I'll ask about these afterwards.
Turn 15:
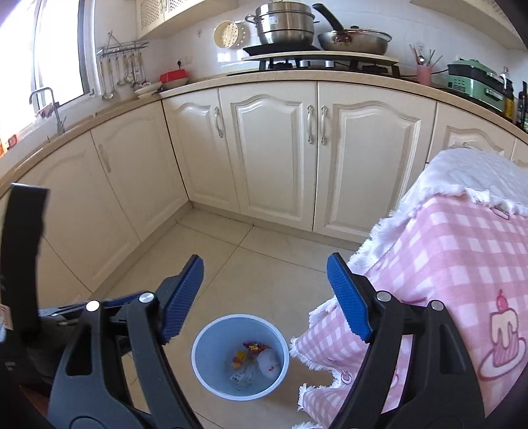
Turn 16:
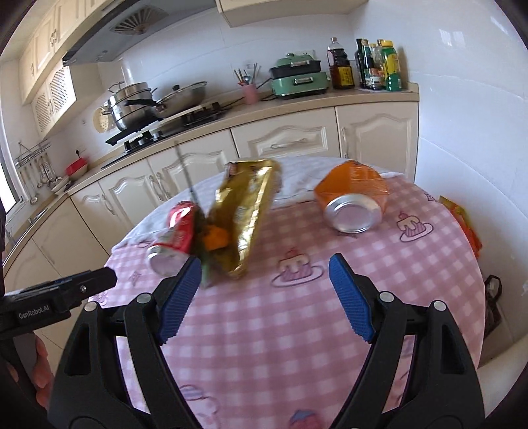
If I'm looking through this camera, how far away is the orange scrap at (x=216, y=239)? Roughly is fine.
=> Approx. 230 mm.
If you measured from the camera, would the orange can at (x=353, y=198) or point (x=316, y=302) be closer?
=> Point (x=316, y=302).
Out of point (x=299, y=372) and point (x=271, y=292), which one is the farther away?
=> Point (x=271, y=292).
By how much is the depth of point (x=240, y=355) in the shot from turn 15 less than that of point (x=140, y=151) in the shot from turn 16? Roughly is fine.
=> 194 mm.
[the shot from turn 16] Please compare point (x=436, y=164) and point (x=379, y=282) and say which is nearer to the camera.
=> Point (x=379, y=282).
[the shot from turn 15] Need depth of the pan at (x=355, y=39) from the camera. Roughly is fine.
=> Approx. 515 mm.
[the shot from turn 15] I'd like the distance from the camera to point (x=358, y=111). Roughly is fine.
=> Approx. 556 mm.
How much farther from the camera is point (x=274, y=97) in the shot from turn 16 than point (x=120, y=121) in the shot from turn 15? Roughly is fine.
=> 291 mm.
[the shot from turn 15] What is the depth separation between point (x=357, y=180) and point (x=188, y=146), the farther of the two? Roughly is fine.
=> Approx. 292 mm.
